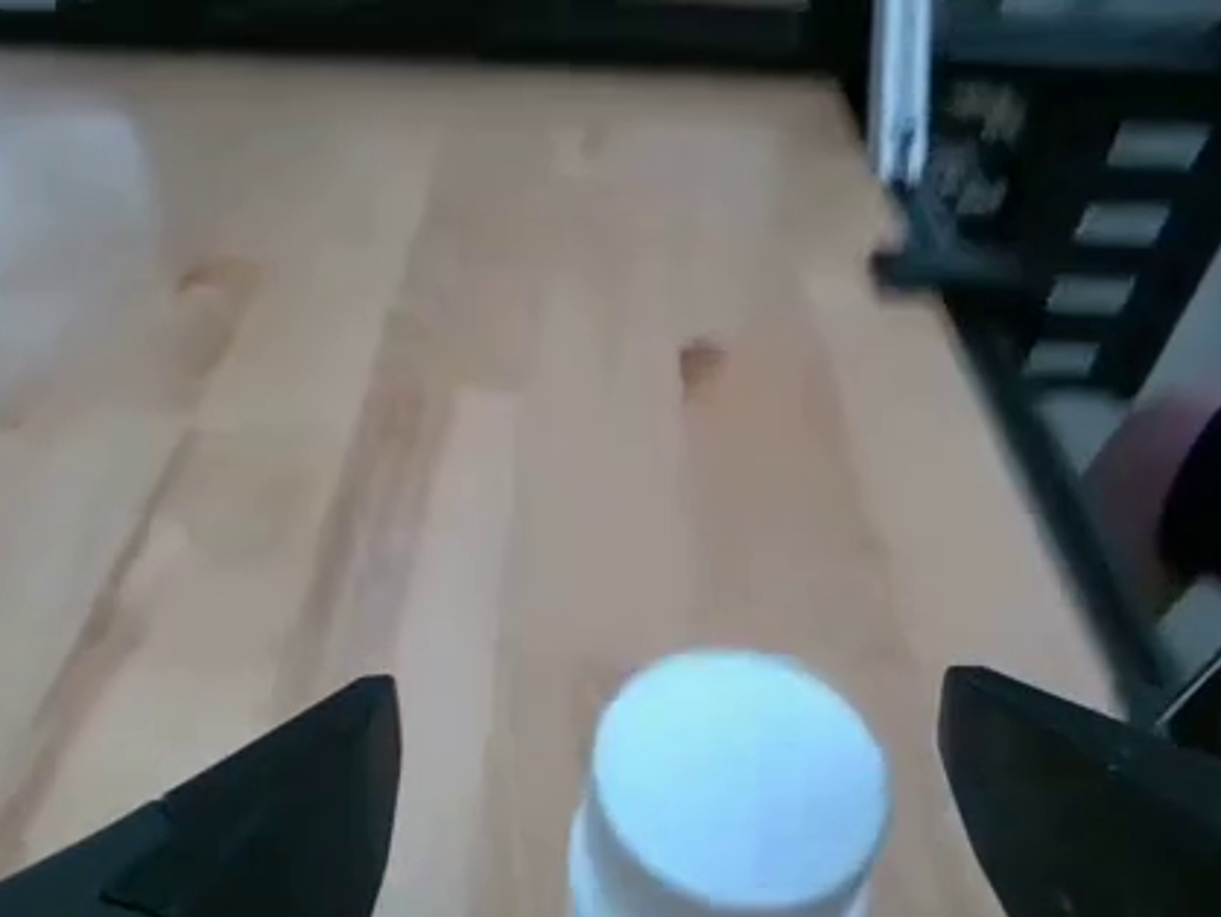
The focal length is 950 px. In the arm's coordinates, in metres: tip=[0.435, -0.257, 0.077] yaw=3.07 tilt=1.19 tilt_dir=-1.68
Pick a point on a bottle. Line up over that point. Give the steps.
Bottle: at (731, 848)
Where the gripper would land: (654, 743)
Offset right in the picture: about 0.007 m
Offset up in the picture: about -0.015 m
Picture right, in the arm's axes = (cos(yaw), sin(yaw)) = (cos(3.07), sin(3.07)) = (-0.997, 0.072)
Picture up, in the arm's axes = (-sin(yaw), cos(yaw)) = (-0.072, -0.997)
Move = offset right * picture right + offset up * picture up = 0.007 * (-0.997, 0.072) + (-0.015) * (-0.072, -0.997) = (-0.006, 0.015) m
Goal = tip + move = (0.435, -0.257) + (-0.006, 0.015) = (0.429, -0.242) m
Length of the move = sqrt((-0.006)^2 + 0.015^2) = 0.016 m
Lined up already (within 0.02 m)? 0.016 < 0.02, so yes
